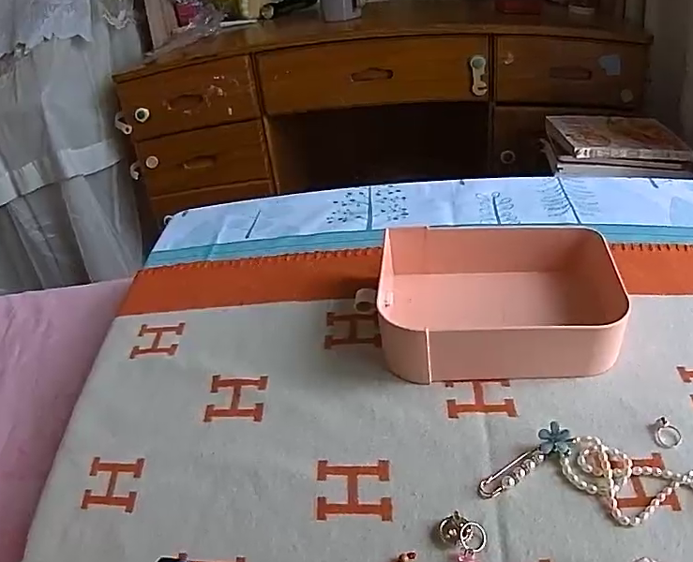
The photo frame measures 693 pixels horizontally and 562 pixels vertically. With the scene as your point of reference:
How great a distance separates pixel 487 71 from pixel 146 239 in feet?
3.27

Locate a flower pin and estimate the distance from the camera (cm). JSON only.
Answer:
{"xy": [522, 465], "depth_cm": 32.0}

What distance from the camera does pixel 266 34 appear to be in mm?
1263

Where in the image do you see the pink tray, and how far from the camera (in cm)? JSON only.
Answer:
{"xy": [502, 356], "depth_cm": 37.3}

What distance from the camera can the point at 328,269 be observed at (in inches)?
20.77

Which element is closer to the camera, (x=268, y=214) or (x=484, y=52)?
(x=268, y=214)

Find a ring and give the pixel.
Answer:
[667, 435]

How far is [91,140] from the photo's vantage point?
4.321 feet

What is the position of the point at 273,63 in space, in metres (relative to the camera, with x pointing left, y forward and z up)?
(0.169, 1.193, 0.479)

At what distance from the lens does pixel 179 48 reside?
1321 millimetres

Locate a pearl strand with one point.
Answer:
[640, 483]

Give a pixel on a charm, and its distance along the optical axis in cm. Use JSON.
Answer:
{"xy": [461, 536], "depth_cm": 28.8}

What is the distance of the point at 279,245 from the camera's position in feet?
1.89

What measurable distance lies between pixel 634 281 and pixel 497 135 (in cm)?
84.0

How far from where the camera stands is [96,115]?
132.0cm

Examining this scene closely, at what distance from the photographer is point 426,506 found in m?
0.31

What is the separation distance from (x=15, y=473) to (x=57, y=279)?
3.254ft

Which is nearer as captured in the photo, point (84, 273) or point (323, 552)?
point (323, 552)

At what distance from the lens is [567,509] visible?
0.29 metres

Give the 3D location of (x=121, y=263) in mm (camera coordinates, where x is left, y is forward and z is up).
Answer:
(596, 1454, 67)

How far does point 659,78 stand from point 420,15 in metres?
0.55

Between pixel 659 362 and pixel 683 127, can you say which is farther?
pixel 683 127
